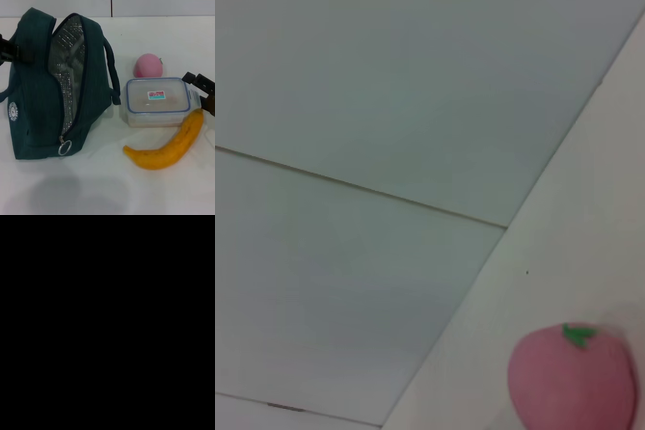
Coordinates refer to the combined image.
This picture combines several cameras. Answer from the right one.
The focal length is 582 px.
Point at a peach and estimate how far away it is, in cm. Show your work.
Location: (574, 377)
Endpoints: (508, 376), (635, 376)
Apparent size = 635 - 508 = 127 px
Real size ≈ 6.1 cm
Distance = focal length * real size / apparent size = 582 * 6.1 / 127 = 28.0 cm
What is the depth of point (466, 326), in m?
0.566
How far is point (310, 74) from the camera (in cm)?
42.7
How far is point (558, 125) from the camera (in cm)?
45.1
